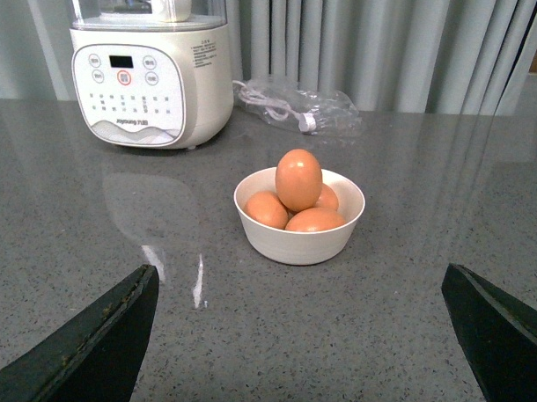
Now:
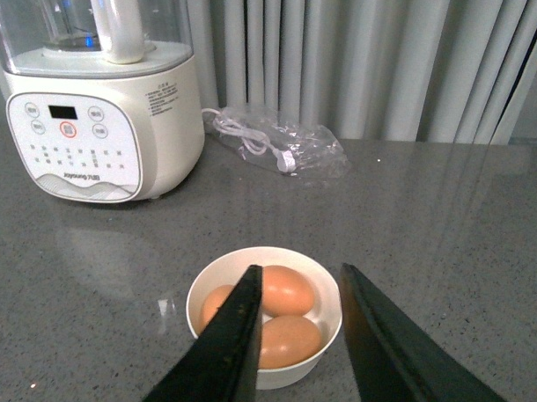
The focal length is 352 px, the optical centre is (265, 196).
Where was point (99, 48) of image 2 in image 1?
[150, 12]
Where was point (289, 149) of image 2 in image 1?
[309, 111]
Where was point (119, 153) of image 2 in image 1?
[166, 99]
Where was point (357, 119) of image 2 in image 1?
[371, 92]
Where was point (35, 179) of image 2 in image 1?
[90, 126]
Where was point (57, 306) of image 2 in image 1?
[119, 216]
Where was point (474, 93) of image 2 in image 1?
[479, 66]
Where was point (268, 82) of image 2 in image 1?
[289, 56]
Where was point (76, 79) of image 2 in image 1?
[134, 32]
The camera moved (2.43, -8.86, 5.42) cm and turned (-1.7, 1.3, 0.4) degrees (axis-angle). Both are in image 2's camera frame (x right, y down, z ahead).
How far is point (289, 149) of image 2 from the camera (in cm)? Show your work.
Match in image 1: (309, 111)
Lens distortion: small
With the camera's turn undone = (309, 111) rotated by (1.7, -1.3, -0.4) degrees = (301, 100)
Shift in y = 100 - 149 = -49 px
Pixels from centre = 100 - 196 = -96 px
Depth = (focal length × move down - pixels from centre × move ahead) / shift = (352 × (-8.86) - (-96) × 5.42) / (-49) = (-3118.72 - (-520.32)) / (-49) = -2598.4 / (-49) = 53.0 cm
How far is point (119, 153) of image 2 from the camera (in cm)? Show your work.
Match in image 1: (166, 99)
Lens distortion: small
With the camera's turn undone = (166, 99) rotated by (1.7, -1.3, -0.4) degrees = (156, 88)
Shift in y = 88 - 153 = -65 px
Pixels from centre = 88 - 196 = -108 px
Depth = (focal length × move down - pixels from centre × move ahead) / shift = (352 × (-8.86) - (-108) × 5.42) / (-65) = (-3118.72 - (-585.36)) / (-65) = -2533.36 / (-65) = 39.0 cm
